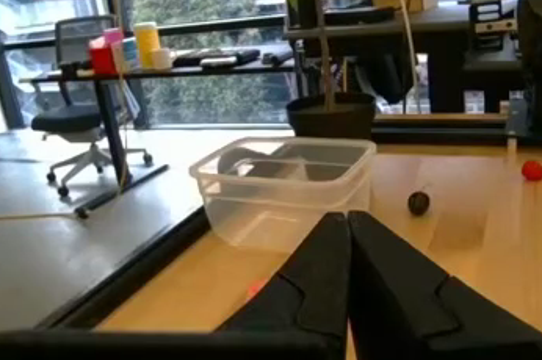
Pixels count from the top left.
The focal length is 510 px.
how wide would u say the box at 276,180 is
(in cm)
Answer:
16.4cm
Find the distance between the box at 276,180 and the camera. (in cm)
Answer:
45.3cm
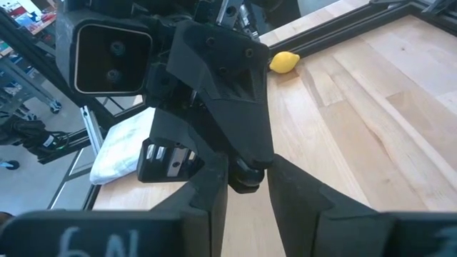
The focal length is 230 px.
how wide would u say the yellow lemon is
(in cm)
Answer:
4.3cm
Find the distance between the yellow lemon and the camera. (in cm)
Answer:
46.3cm
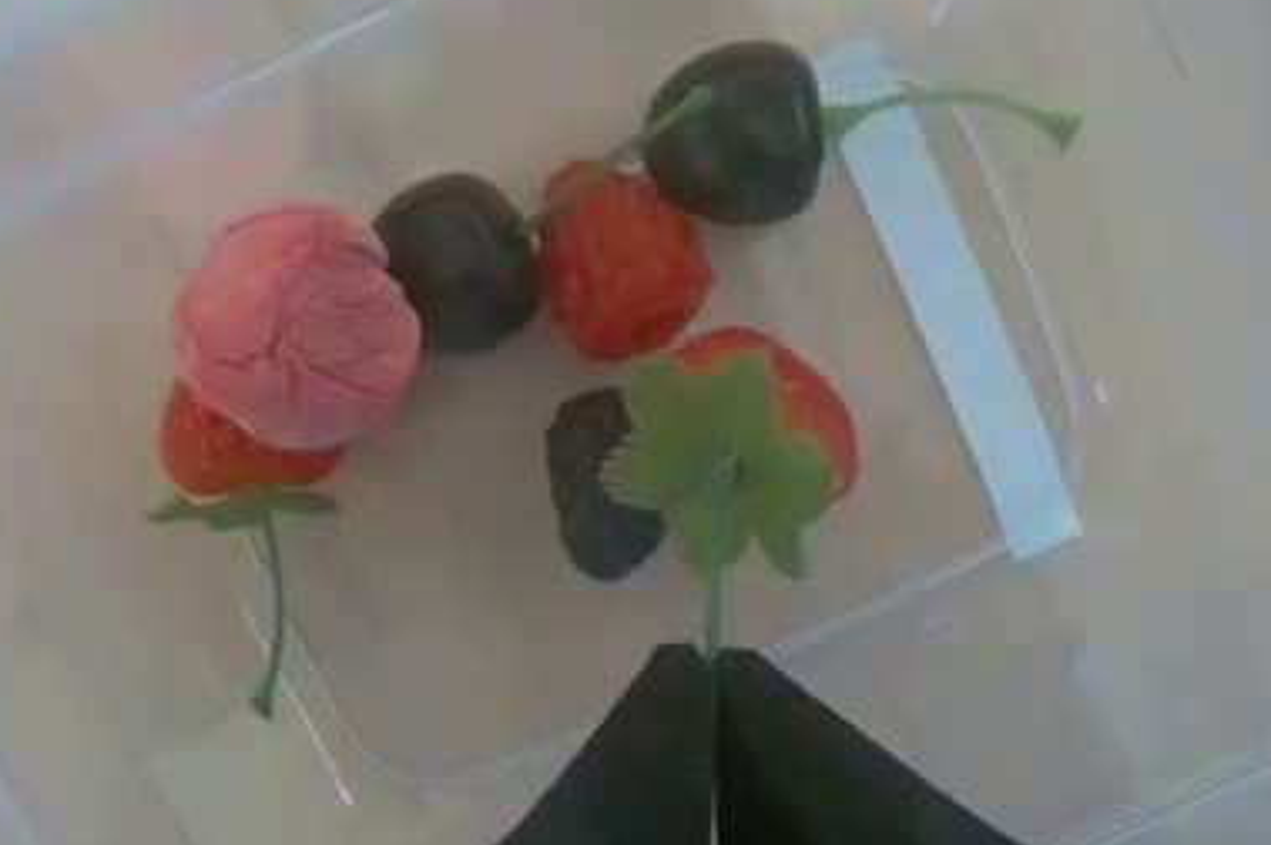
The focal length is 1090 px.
how wide would u say the red raspberry at 622,259 is
(in cm)
Answer:
2.2cm
Find the distance between the red raspberry at 622,259 and the camera. (in cm)
Answer:
14.1cm
